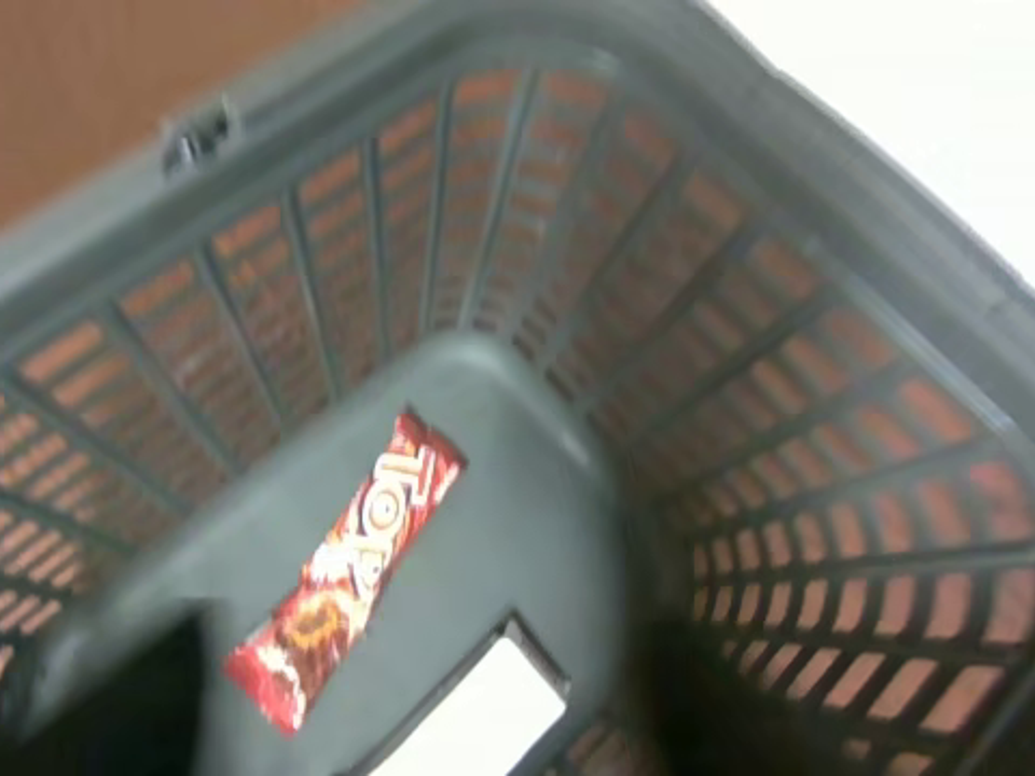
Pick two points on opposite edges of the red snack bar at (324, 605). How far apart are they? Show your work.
Physical size ≈ 18.1 cm
Opposite edges: (256, 702), (443, 439)
Size in the image = sqrt((443 - 256)^2 + (702 - 439)^2) = 323 px
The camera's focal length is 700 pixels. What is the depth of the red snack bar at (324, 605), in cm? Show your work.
Depth = focal length * physical size / size in the image = 700 * 18.1 / 323 = 39.2 cm
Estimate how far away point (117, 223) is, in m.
0.207
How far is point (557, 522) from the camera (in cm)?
41.9
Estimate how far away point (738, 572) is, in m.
0.360
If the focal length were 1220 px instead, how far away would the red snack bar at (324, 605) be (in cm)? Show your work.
Depth = focal length * physical size / size in the image = 1220 * 18.1 / 323 = 68.4 cm
